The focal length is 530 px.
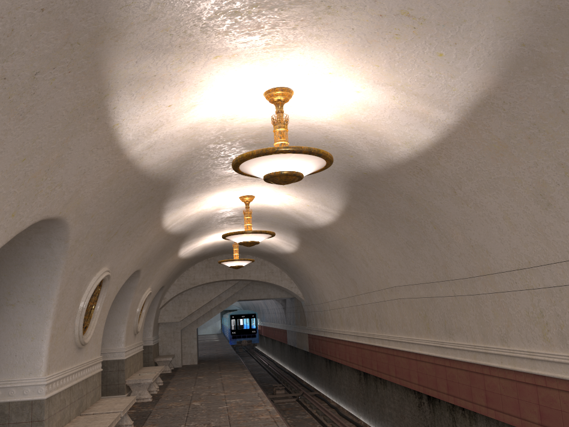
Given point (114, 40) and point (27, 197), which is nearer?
point (114, 40)

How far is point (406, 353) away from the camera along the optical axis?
10.0 metres

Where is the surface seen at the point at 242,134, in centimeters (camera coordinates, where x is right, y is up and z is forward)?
(-52, 96, 654)

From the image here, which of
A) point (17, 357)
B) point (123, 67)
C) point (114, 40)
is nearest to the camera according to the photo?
point (114, 40)

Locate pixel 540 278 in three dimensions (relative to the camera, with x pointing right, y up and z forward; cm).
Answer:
(273, -70, 567)

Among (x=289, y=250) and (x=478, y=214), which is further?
(x=289, y=250)

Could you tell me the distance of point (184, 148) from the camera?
632 cm

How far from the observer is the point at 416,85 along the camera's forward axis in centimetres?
487

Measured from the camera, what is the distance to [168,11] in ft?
11.5

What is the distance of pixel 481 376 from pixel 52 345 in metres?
5.61

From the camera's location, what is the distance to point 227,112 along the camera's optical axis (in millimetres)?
5703

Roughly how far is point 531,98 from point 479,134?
85 cm

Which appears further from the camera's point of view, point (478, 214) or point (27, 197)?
point (478, 214)

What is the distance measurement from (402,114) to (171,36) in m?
2.62

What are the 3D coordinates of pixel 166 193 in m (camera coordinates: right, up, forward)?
(-1.73, 0.29, 7.83)

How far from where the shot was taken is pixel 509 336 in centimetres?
649

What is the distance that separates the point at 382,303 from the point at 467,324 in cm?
357

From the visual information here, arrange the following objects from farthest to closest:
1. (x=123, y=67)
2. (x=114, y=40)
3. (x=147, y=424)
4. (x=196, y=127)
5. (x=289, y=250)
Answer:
1. (x=289, y=250)
2. (x=147, y=424)
3. (x=196, y=127)
4. (x=123, y=67)
5. (x=114, y=40)

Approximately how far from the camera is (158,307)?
1824 cm

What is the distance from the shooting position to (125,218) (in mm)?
7367

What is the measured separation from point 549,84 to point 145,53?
3.02 meters

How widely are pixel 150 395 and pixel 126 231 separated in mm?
5815

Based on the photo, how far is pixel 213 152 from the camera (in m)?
6.94
